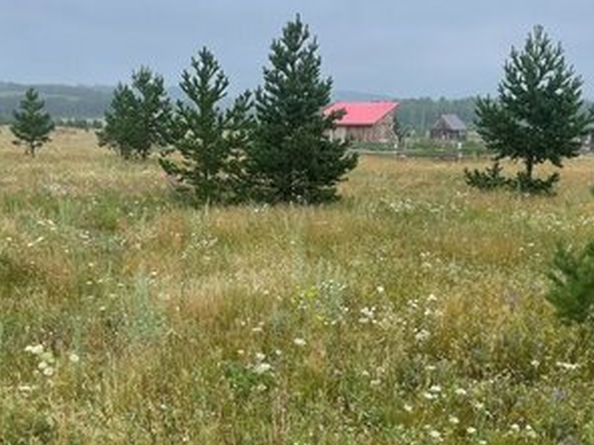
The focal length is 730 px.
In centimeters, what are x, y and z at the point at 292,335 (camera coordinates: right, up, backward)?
(-4, -105, -666)

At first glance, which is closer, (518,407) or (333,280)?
(518,407)

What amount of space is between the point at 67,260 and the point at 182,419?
5.70 m

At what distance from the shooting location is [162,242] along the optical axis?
12.1 metres

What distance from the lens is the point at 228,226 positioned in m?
13.5

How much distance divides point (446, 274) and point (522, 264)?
1640 millimetres

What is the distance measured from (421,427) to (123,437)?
194 cm

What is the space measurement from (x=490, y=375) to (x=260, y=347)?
77.8 inches

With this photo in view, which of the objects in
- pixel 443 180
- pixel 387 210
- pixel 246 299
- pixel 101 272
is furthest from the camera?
pixel 443 180

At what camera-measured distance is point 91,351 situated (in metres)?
6.27

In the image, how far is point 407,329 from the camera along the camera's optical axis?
6.80m

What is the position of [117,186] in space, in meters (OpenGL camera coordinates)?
(-5.36, 1.04, -21.81)

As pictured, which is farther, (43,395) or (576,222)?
(576,222)

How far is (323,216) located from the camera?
15.1 m

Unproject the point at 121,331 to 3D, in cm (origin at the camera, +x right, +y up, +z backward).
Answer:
(-162, -101, -662)

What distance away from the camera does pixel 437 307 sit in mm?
7636

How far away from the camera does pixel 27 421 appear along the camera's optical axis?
4618mm

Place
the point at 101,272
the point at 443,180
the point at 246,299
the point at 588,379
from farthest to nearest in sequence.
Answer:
the point at 443,180 → the point at 101,272 → the point at 246,299 → the point at 588,379

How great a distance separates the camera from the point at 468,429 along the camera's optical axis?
4639 mm

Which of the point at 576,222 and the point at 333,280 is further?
the point at 576,222

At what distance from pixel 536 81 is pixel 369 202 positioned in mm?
9198

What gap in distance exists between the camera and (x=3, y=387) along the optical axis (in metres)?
4.98

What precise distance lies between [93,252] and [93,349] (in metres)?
4.96
